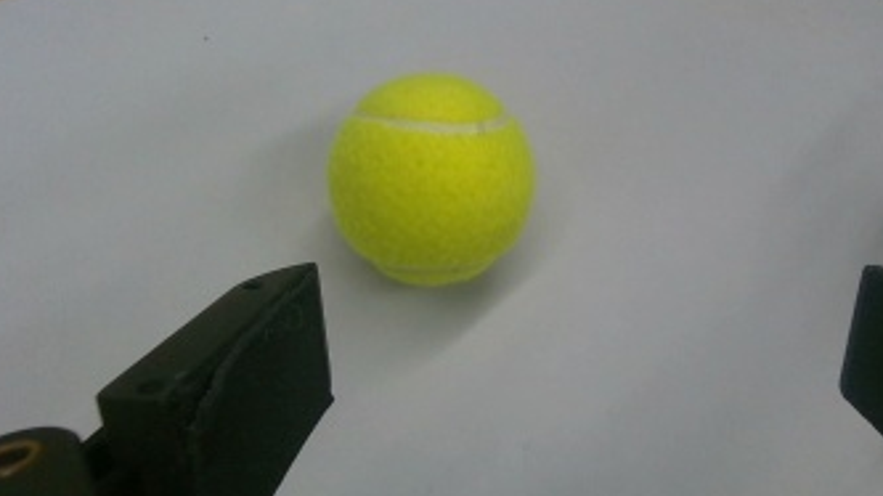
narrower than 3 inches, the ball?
Yes
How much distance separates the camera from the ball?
6.2 inches
